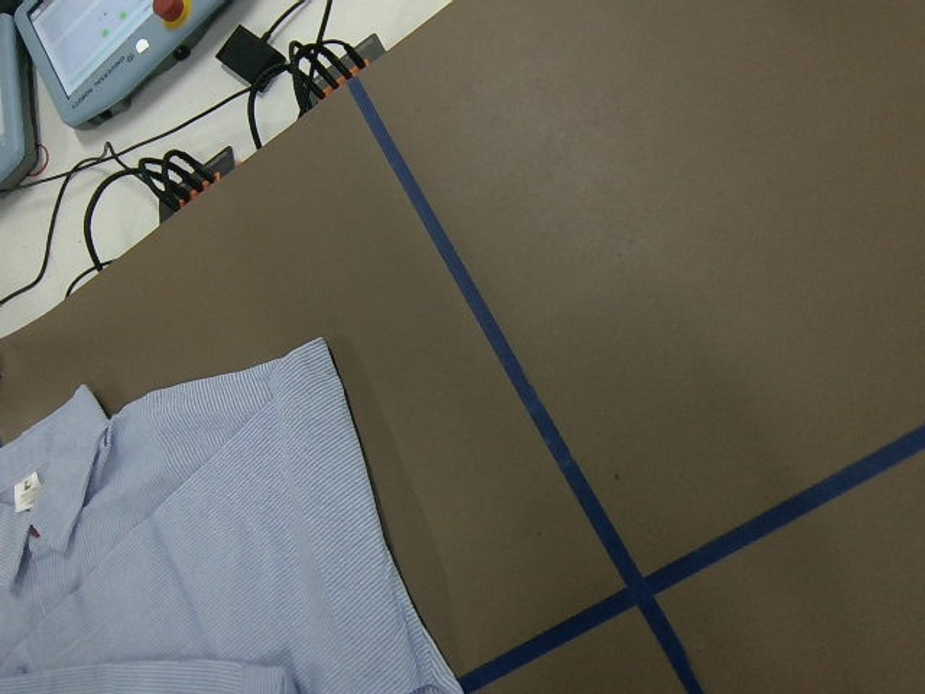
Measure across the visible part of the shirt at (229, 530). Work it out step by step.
Actual span ≈ 18.6 cm
Endpoints: (229, 376), (229, 661)
Span in pixels = 661 − 376 = 285 px
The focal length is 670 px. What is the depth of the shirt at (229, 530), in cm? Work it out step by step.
Depth = focal length × actual span / span in pixels = 670 × 18.6 / 285 = 43.7 cm
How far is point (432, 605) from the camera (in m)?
0.393
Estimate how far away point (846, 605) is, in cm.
32.5
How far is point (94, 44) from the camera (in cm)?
72.5
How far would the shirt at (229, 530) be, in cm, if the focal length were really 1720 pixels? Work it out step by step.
Depth = focal length × actual span / span in pixels = 1720 × 18.6 / 285 = 112.3 cm
